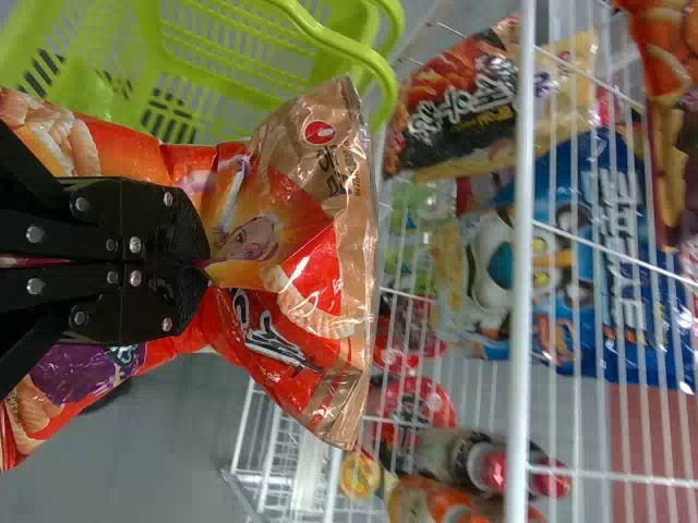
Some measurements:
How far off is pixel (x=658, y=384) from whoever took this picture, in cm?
Approx. 40.1 cm
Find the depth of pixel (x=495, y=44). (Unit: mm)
Approx. 515 mm
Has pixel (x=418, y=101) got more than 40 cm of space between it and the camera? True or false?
True
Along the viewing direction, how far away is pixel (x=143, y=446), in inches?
Approx. 40.7 in
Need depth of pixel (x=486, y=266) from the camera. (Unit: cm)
Approx. 53.0 cm
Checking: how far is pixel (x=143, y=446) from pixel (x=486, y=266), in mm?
Approx. 952 mm
